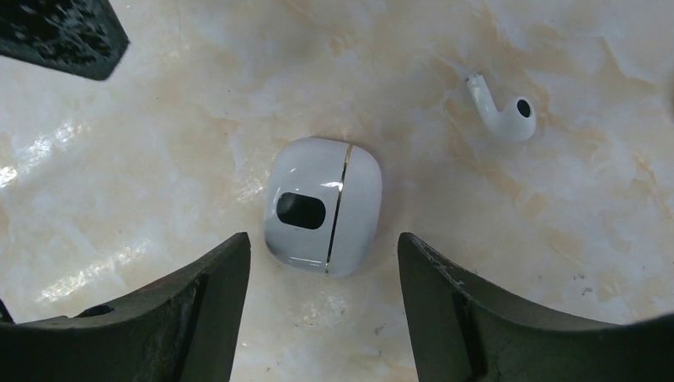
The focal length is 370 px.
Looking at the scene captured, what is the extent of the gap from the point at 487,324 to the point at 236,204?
4.85 inches

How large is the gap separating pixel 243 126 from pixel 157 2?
0.210 ft

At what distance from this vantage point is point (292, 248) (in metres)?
0.140

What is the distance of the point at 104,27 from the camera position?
7.1cm

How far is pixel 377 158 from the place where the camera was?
153 millimetres

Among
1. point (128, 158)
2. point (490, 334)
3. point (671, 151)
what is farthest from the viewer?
point (128, 158)

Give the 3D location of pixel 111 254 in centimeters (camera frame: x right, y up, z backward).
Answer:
(-11.1, -3.1, -17.7)

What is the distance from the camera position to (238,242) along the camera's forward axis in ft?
0.420

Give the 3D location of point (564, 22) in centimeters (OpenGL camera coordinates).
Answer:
(8.5, 6.3, -13.6)

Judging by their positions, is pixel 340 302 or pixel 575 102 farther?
pixel 340 302

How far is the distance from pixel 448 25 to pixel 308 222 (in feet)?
0.307

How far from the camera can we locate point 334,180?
133 mm

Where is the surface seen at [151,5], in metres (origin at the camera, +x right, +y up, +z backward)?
(-0.080, 0.080, -0.155)

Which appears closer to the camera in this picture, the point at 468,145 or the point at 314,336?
the point at 468,145

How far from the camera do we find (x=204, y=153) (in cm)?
16.3

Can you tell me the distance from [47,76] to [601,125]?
24.1 centimetres

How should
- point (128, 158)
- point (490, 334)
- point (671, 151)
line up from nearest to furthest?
point (490, 334), point (671, 151), point (128, 158)

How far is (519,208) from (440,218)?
3.2 centimetres

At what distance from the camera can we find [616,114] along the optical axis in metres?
0.139

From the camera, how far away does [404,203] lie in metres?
0.155

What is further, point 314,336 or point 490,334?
point 314,336

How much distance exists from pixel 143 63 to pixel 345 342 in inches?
6.12

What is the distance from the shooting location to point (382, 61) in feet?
0.481
